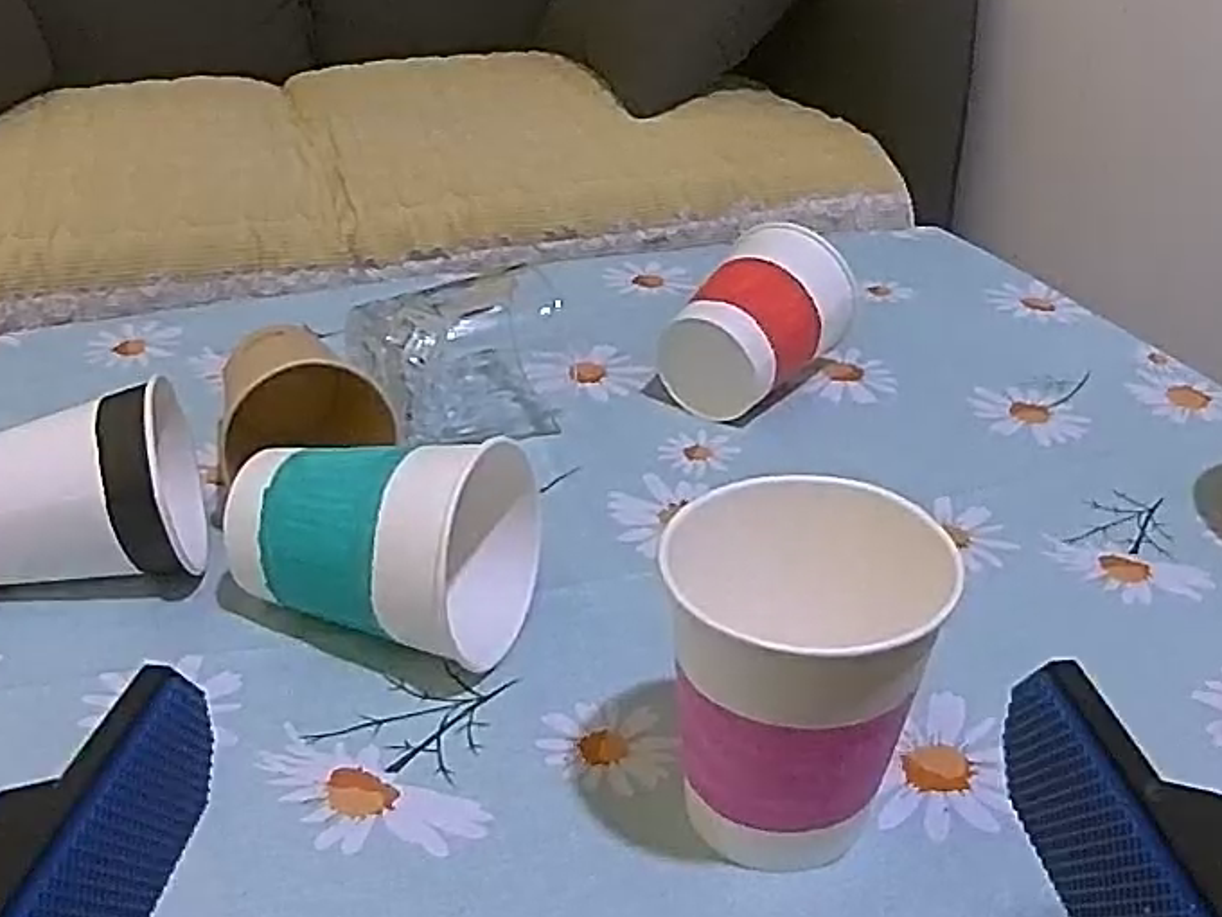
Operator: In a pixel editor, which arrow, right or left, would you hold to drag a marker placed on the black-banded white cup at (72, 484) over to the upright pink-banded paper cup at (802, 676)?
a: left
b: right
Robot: b
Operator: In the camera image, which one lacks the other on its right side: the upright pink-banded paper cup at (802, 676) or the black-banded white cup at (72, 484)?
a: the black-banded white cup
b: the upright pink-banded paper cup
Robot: b
